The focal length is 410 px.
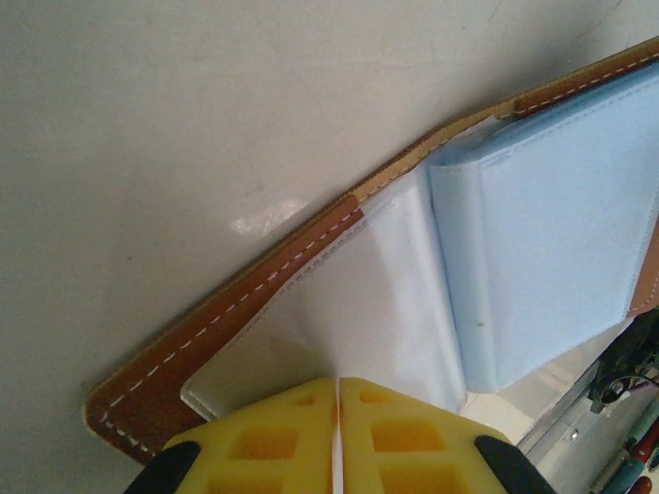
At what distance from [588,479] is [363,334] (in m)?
0.62

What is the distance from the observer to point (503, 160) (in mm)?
82

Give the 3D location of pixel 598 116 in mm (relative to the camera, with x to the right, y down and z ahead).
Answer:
(57, -28, 86)

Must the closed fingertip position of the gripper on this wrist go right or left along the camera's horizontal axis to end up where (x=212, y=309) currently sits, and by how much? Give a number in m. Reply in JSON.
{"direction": "left", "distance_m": 0.021}

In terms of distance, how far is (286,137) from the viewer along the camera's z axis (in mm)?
66

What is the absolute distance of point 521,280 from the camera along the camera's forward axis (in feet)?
0.34

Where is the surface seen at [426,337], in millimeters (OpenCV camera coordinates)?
(26, 24, 107)

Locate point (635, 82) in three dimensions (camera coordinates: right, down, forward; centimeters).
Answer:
(6.5, -3.5, 8.5)

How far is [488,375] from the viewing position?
121 mm

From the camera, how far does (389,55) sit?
0.239ft

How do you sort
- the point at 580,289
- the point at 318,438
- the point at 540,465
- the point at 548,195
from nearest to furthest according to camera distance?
the point at 318,438 < the point at 548,195 < the point at 580,289 < the point at 540,465

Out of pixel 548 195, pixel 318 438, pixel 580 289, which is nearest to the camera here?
pixel 318 438

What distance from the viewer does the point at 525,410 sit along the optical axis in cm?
22.0

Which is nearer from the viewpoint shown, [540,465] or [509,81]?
[509,81]

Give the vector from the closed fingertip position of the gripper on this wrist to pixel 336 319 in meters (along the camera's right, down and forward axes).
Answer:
(0.000, -0.019, -0.007)

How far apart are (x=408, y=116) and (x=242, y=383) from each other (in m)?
0.06

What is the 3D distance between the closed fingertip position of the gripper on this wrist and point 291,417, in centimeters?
2.4

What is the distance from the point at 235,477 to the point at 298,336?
0.03m

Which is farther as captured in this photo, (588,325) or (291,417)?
(588,325)

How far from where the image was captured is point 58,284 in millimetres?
53

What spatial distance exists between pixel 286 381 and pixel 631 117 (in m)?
0.10

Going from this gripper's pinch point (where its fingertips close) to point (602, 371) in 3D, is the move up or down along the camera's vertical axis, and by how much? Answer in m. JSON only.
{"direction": "down", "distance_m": 0.061}

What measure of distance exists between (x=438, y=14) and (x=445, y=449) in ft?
0.25

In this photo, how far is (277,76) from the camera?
0.201ft

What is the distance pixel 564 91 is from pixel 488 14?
0.02 meters

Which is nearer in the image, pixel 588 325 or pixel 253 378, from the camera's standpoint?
pixel 253 378

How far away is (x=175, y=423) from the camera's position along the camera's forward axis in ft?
0.23
